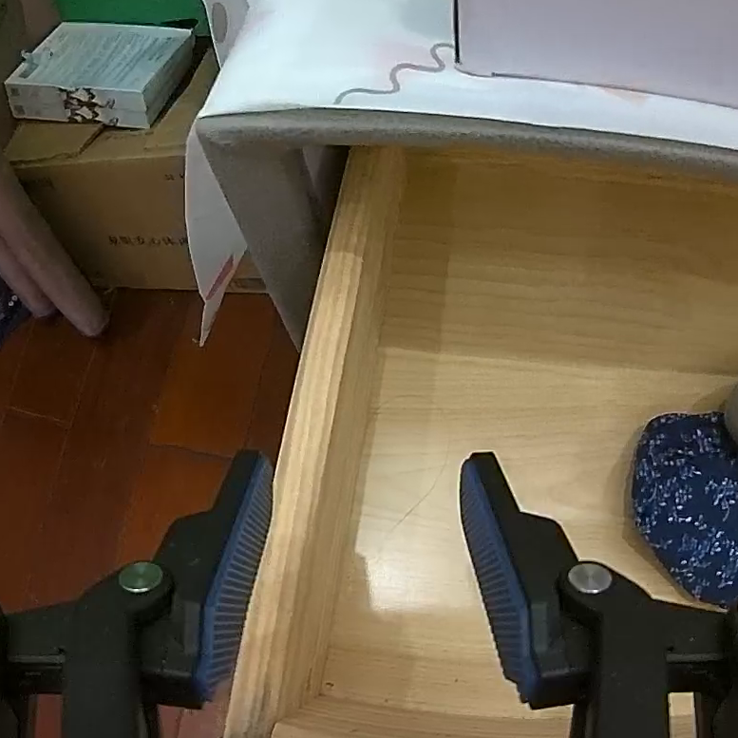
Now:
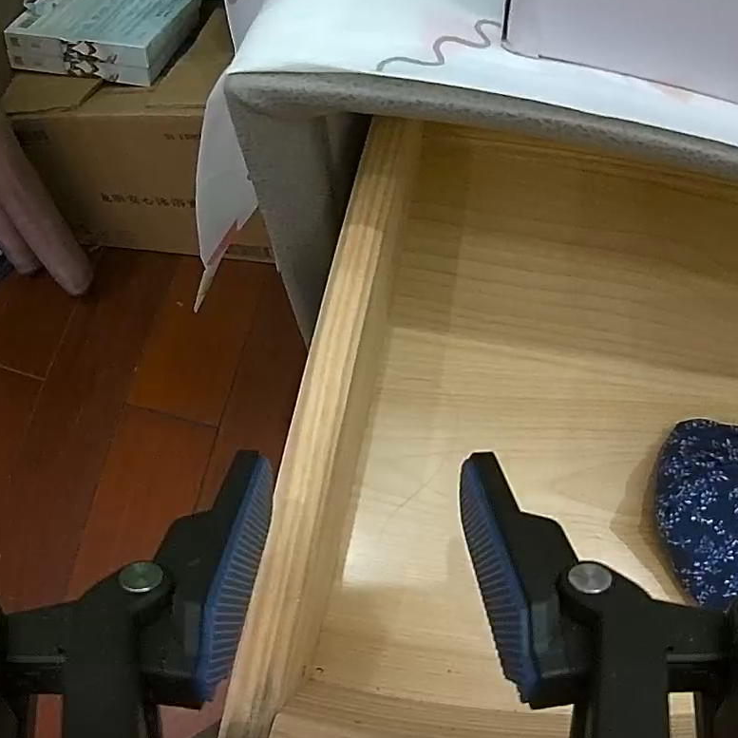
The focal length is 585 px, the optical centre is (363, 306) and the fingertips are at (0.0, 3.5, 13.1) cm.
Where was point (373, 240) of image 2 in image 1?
[353, 265]
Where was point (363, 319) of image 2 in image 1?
[347, 340]
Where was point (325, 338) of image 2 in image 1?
[310, 360]
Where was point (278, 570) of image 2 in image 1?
[277, 580]
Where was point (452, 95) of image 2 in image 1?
[407, 120]
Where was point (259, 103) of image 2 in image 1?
[228, 143]
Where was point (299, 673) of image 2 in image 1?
[302, 686]
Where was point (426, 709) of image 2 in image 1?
[431, 719]
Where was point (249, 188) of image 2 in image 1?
[234, 224]
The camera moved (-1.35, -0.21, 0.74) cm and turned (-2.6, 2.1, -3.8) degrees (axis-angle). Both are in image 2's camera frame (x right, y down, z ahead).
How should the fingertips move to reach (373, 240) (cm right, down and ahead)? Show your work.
Same point in image 1: (353, 265)
Lens distortion: small
Without the rotation = (353, 265) rotated by (2.6, -2.1, 3.8) degrees = (335, 237)
Disparity in x = 335 - 373 = -38 px
Pixels from centre = 335 - 363 = -28 px
Depth = (focal length · move right - pixels from centre · move ahead) / disparity = (585 · (-1.35) - (-28) · 0.74) / (-38) = (-789.75 - (-20.72)) / (-38) = -769.03 / (-38) = 20.2 cm
Right of the camera = (x - centre x) · depth / focal length = (373 - 363) · 20.2 / 585 = 0.3 cm
Down from the camera = (y - centre y) · depth / focal length = (240 - 306) · 20.2 / 585 = -2.3 cm
From the fingertips = (right, down, depth) - fingertips = (0.3, -2.3, 20.2) - (0.0, 3.5, 13.1) = (0.3, -5.8, 7.1) cm
If I closed now, would that point be between the fingertips? no
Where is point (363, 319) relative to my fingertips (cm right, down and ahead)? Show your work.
Same point in image 1: (347, 340)
Lens distortion: small
Without the rotation = (347, 340) rotated by (2.6, -2.1, 3.8) degrees = (324, 312)
Disparity in x = 324 - 363 = -39 px
Pixels from centre = 324 - 363 = -39 px
Depth = (focal length · move right - pixels from centre · move ahead) / disparity = (585 · (-1.35) - (-39) · 0.74) / (-39) = (-789.75 - (-28.86)) / (-39) = -760.89 / (-39) = 19.5 cm
Right of the camera = (x - centre x) · depth / focal length = (363 - 363) · 19.5 / 585 = 0.0 cm
Down from the camera = (y - centre y) · depth / focal length = (319 - 306) · 19.5 / 585 = 0.4 cm
From the fingertips = (right, down, depth) - fingertips = (0.0, 0.4, 19.5) - (0.0, 3.5, 13.1) = (0.0, -3.1, 6.4) cm
If I closed now, would that point be between the fingertips? no
